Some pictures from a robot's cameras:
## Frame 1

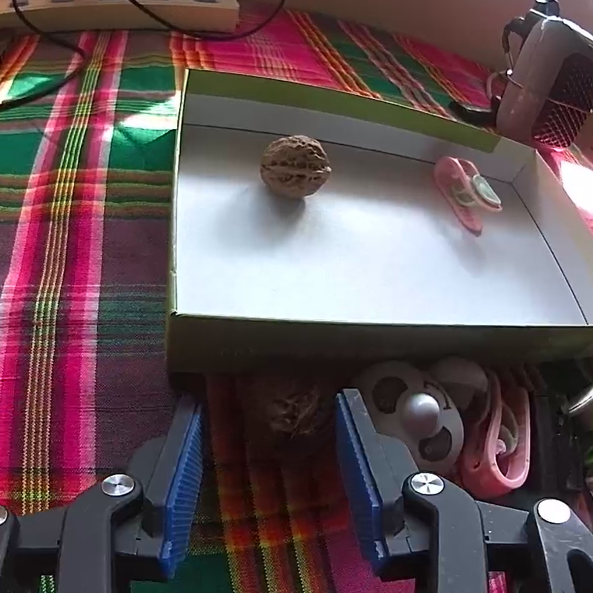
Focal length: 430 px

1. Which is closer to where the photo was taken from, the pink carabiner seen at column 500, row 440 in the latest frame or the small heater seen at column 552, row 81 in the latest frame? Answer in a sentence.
The nearer one is the pink carabiner.
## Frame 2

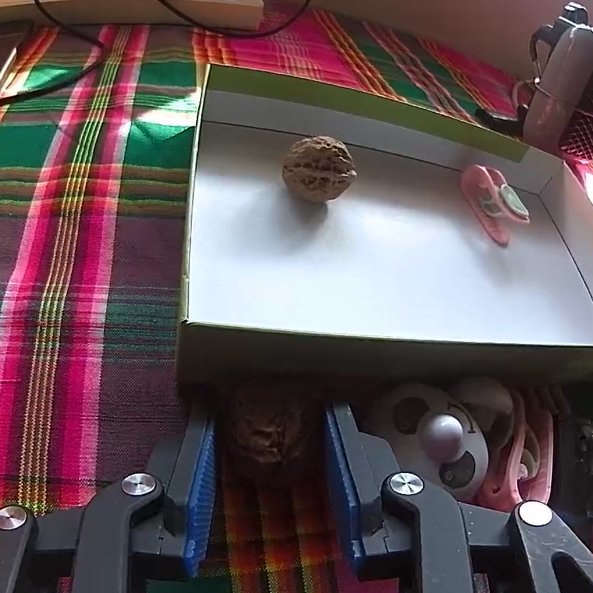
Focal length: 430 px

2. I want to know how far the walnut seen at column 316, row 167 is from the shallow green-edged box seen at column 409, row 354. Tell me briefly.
Approximately 9.1 centimetres.
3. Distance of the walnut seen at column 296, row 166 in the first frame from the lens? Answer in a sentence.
It's roughly 18.4 centimetres from the lens.
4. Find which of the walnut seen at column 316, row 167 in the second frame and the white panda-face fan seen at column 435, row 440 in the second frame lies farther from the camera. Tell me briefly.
The walnut.
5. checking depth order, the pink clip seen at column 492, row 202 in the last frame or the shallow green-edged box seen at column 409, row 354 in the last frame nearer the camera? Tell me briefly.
The shallow green-edged box, it seems.
